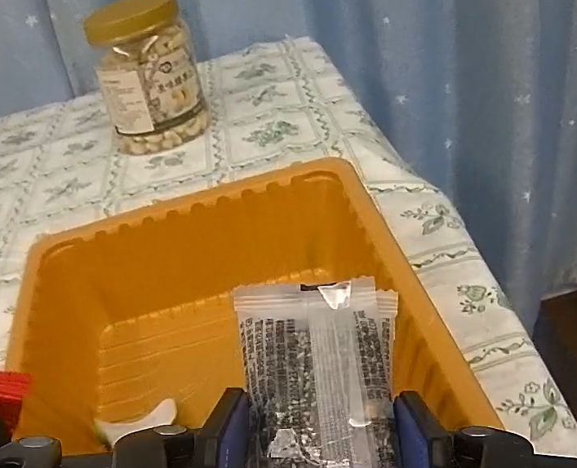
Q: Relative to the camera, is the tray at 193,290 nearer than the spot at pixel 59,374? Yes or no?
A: no
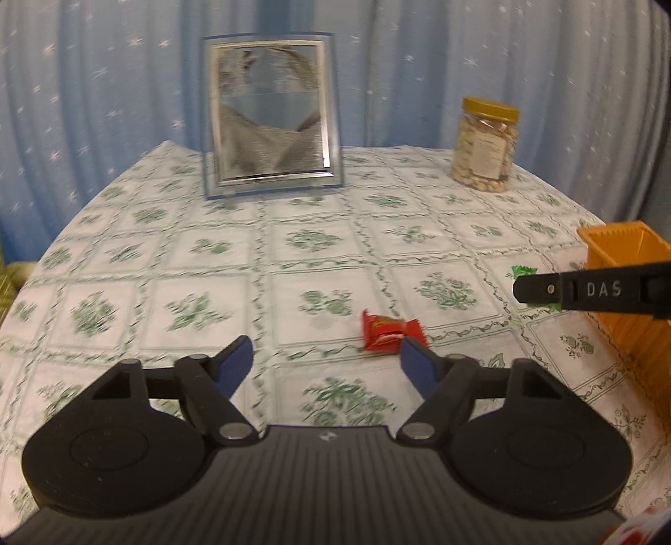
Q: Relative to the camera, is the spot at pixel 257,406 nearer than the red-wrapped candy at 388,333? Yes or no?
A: yes
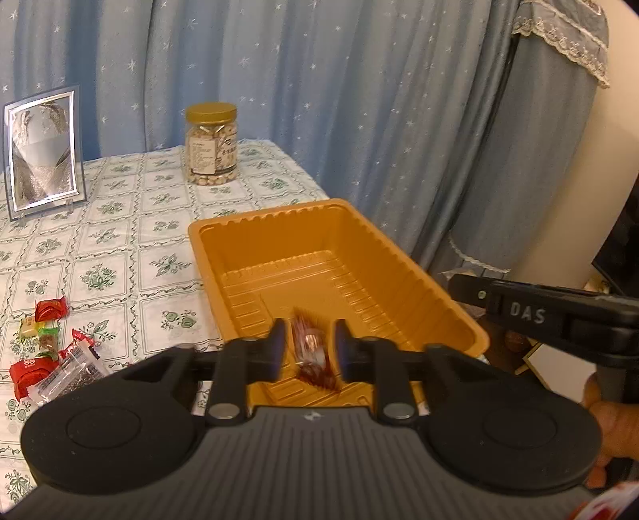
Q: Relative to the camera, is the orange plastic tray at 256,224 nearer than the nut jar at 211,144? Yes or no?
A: yes
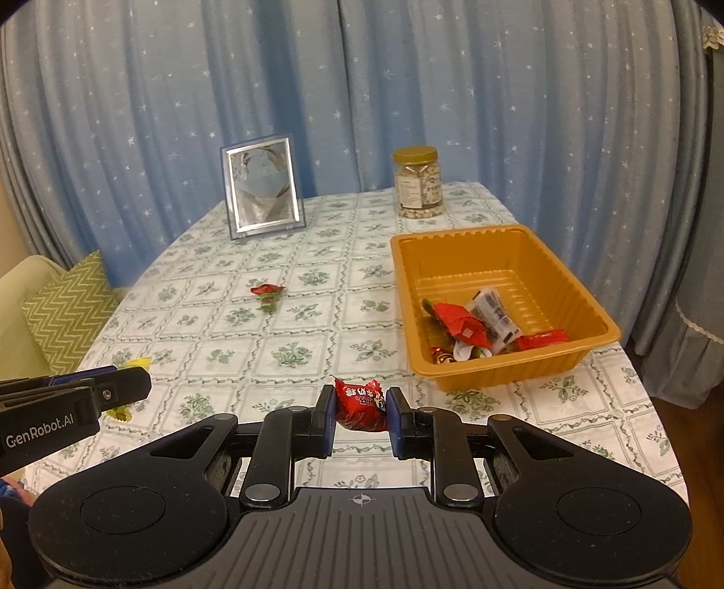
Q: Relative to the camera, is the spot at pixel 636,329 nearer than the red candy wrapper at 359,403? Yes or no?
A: no
